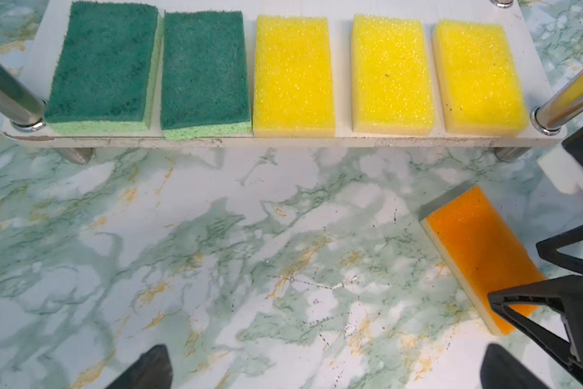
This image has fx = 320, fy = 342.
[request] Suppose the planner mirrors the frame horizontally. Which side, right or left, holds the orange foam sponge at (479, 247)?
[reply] Left
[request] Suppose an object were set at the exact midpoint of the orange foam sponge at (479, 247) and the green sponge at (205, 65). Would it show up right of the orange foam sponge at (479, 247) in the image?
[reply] No
